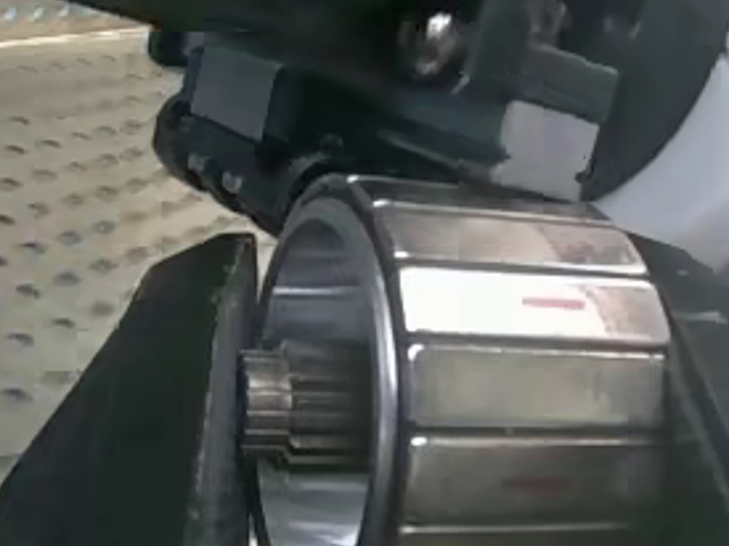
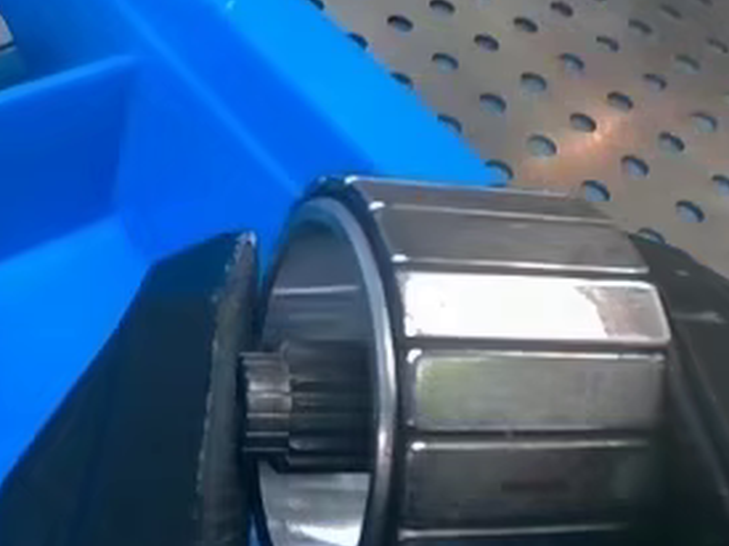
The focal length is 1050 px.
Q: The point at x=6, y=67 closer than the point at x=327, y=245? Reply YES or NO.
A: NO
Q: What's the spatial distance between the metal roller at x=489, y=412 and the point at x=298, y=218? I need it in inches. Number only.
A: 1.0
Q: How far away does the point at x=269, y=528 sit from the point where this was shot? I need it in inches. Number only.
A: 3.4
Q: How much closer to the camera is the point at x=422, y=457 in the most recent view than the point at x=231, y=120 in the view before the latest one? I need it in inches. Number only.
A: 2.0
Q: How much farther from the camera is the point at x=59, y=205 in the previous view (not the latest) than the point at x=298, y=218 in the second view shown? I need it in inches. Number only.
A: 9.7
